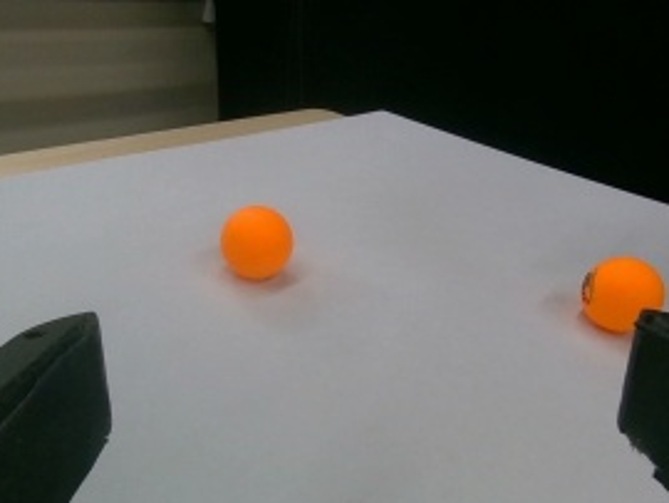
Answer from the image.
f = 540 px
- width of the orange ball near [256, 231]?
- roughly 3.8 cm
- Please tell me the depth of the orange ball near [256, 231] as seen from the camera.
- roughly 27.8 cm
